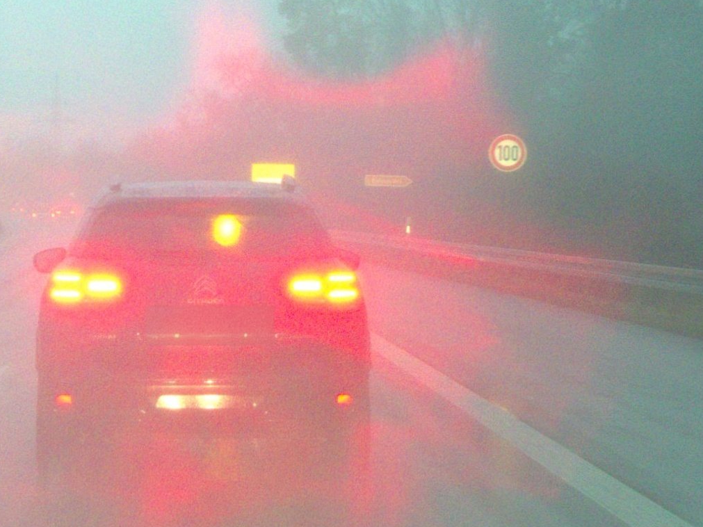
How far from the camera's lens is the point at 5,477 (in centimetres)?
1141

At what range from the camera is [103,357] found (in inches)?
452

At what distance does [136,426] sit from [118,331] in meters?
0.49

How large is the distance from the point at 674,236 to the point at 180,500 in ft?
122

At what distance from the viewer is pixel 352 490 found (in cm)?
1158

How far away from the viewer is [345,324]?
37.8 feet

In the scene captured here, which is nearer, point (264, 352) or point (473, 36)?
point (264, 352)

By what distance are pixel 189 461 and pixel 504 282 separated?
121 feet

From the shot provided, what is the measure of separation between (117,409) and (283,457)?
32.8 inches

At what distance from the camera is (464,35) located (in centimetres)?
4812

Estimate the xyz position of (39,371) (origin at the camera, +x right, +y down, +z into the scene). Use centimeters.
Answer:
(-151, 52, 1148)

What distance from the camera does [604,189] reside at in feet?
158

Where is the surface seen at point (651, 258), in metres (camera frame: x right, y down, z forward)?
(6.00, -0.09, 47.99)

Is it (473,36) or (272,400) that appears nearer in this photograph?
(272,400)

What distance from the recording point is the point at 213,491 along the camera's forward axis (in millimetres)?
11434

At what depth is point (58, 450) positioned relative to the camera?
11.4m

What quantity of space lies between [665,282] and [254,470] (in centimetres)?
3710

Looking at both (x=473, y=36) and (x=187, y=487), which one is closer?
(x=187, y=487)

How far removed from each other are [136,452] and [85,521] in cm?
43

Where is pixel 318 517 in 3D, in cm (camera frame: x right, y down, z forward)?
(-16, 122, 1158)

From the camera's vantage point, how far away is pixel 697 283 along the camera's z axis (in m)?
47.8
